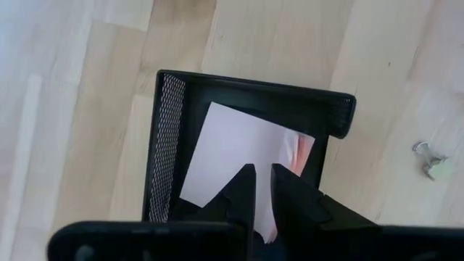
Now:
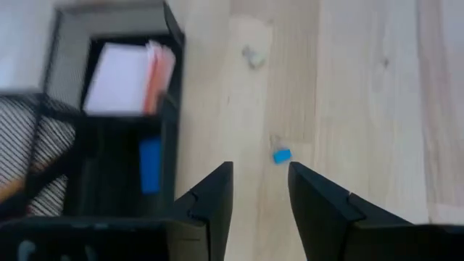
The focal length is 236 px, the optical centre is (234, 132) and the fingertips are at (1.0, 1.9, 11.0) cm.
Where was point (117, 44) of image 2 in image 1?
[229, 107]
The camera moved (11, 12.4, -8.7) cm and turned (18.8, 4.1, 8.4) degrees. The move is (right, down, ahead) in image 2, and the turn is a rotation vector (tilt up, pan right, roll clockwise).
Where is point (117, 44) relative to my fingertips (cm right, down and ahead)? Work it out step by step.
In image 1: (229, 107)
Lens distortion: small
With the camera's turn undone = (229, 107) rotated by (-18.8, -4.1, -8.4) degrees = (214, 188)
Parallax in y = 188 - 44 = 144 px
Pixels from centre = 188 - 132 = 56 px
Depth = (focal length * move down - pixels from centre * move ahead) / parallax = (236 * 12.4 - 56 * (-8.7)) / 144 = (2926.4 - (-487.2)) / 144 = 3413.6 / 144 = 23.7 cm
Right of the camera: about -11.8 cm
Down from the camera: about -9.0 cm
From the fingertips = (right, down, depth) - fingertips = (-11.8, -9.0, 23.7) - (1.0, 1.9, 11.0) = (-12.8, -10.9, 12.7) cm
Between the fingers? no
